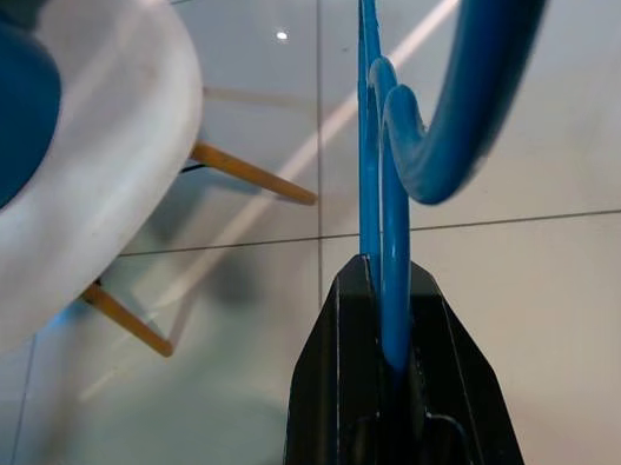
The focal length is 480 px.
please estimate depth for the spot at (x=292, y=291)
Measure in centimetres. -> 81.6
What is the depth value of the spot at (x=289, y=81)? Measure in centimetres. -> 90.4
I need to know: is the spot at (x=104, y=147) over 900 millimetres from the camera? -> No.
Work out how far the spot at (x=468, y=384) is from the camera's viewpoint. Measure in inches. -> 2.7
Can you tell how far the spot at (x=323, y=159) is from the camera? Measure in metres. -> 0.837
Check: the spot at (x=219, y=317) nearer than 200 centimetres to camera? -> Yes.
